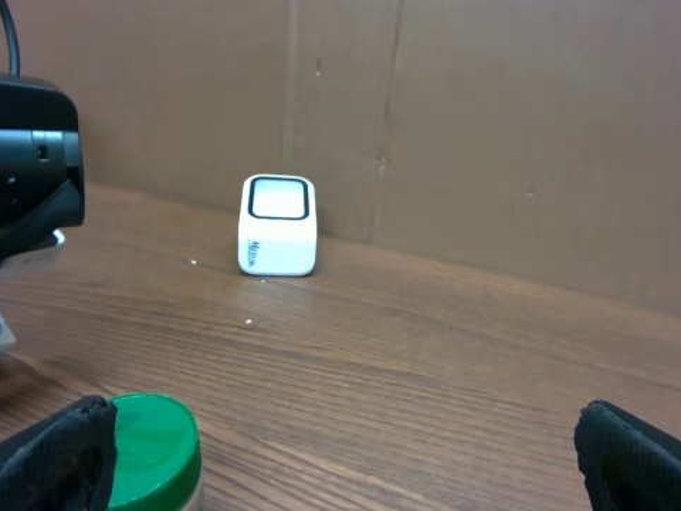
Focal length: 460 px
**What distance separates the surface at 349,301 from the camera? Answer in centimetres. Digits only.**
50.8

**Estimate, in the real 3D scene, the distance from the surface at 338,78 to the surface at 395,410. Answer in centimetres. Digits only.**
42.2

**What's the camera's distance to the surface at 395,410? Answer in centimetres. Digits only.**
36.2

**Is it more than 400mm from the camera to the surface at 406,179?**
yep

